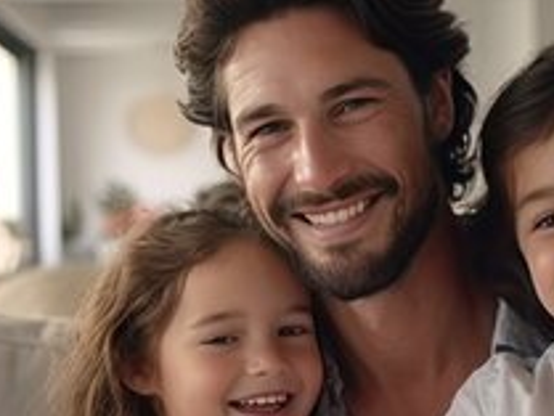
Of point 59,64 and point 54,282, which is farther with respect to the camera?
point 59,64

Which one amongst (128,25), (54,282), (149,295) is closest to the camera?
(149,295)

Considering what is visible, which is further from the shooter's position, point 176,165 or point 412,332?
point 176,165

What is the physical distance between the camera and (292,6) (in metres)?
1.15

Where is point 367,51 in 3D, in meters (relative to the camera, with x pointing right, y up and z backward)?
(0.09, 0.15, -1.15)

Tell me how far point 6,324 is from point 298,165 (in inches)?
16.0

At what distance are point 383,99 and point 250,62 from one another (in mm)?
133

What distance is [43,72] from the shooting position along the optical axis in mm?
9371

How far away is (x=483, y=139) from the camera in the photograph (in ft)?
3.42

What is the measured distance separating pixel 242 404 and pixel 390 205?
0.81ft

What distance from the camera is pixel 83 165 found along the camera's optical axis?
9.81 meters

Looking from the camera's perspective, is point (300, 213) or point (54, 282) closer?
point (300, 213)

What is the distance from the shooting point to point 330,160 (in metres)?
1.10

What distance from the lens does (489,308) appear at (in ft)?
4.00

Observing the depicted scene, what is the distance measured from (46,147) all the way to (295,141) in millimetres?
8561

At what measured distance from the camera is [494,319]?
1211 millimetres

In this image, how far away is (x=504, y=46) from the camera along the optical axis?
7139 mm

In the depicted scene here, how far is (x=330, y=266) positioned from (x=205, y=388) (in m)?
0.17

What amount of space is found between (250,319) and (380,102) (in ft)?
0.84

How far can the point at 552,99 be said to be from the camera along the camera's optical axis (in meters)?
0.97

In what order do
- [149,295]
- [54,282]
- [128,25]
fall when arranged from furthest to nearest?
1. [128,25]
2. [54,282]
3. [149,295]

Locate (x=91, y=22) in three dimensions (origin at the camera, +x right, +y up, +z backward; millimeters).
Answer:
(-1361, 1359, -8756)

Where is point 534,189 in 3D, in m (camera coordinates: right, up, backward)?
(0.21, 0.01, -0.96)
